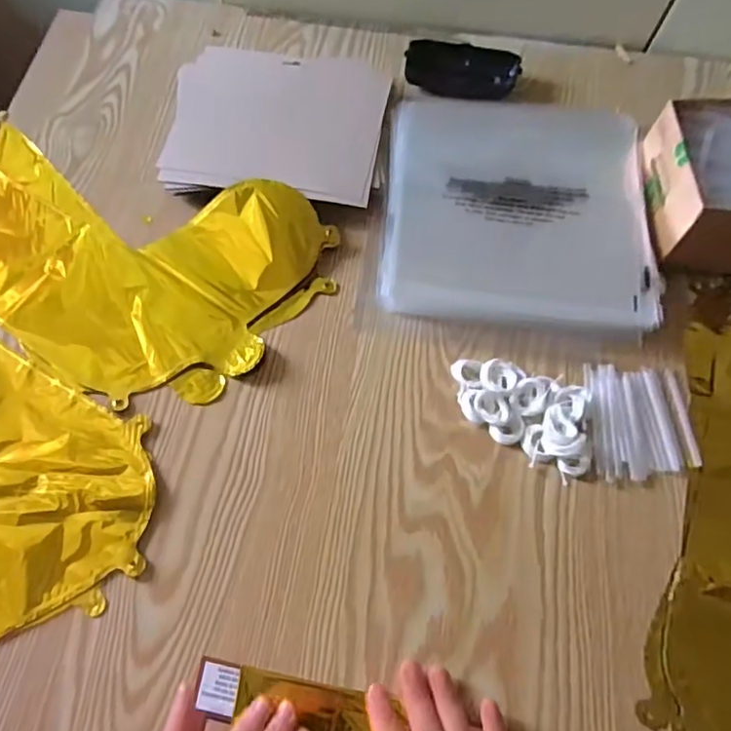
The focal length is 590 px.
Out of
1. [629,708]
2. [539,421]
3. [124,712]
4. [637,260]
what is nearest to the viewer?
[124,712]

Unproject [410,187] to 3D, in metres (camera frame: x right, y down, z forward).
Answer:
(0.033, -0.158, 0.557)

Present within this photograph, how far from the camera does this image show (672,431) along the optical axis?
1.599 ft

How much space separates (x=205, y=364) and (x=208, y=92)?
11.71 inches

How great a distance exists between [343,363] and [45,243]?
307 mm

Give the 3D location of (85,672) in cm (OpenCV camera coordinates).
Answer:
(-18.8, 20.6, 35.3)

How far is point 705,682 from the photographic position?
409 millimetres

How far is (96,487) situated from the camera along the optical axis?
0.408 meters

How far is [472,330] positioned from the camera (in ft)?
1.700

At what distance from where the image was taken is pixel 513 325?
52.2 cm

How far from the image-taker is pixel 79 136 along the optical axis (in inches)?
23.00

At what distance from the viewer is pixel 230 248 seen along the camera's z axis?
0.524 meters

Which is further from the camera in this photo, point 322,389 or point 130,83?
point 130,83

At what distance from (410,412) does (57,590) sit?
29.3cm

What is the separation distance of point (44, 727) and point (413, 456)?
1.035 feet

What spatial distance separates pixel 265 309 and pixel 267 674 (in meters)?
0.286

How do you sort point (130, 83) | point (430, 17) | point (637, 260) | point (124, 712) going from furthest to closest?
point (430, 17)
point (130, 83)
point (637, 260)
point (124, 712)

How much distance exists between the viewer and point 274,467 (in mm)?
439

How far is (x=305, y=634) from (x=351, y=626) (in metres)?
0.031

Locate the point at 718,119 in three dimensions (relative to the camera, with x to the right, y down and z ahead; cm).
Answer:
(28.1, -20.0, 56.5)

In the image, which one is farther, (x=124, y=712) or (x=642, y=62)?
(x=642, y=62)

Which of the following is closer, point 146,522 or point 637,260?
point 146,522

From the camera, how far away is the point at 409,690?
1.204ft
